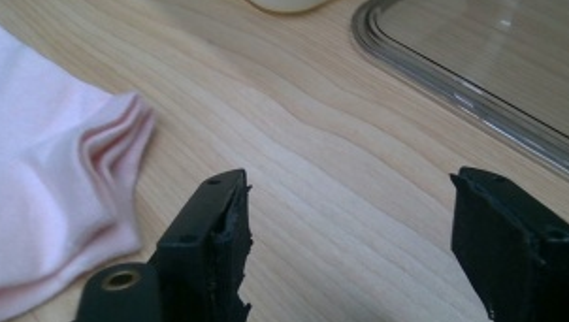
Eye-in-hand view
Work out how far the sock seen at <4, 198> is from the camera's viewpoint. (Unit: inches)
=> 5.8 inches
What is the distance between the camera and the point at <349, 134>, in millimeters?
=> 172 millimeters
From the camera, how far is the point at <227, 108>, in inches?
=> 7.3 inches
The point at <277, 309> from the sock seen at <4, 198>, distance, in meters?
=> 0.102 meters
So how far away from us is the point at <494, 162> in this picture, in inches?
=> 6.3 inches
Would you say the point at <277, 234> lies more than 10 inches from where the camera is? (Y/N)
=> N
